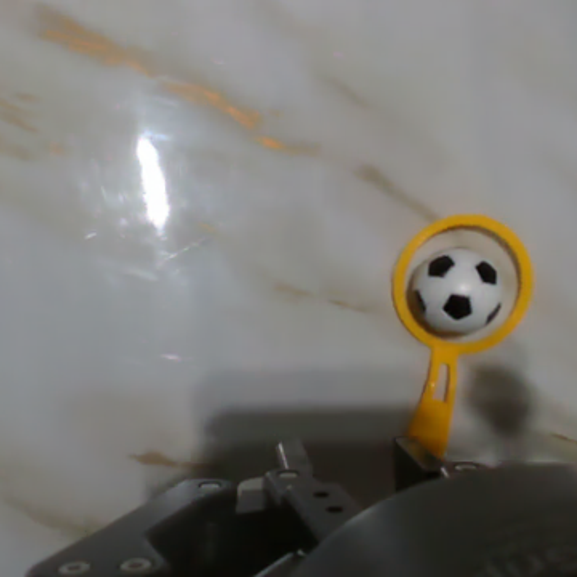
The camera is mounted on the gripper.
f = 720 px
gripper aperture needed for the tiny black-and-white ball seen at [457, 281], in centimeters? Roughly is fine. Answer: 3 cm.
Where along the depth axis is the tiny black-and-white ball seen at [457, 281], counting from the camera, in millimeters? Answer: 285 mm.
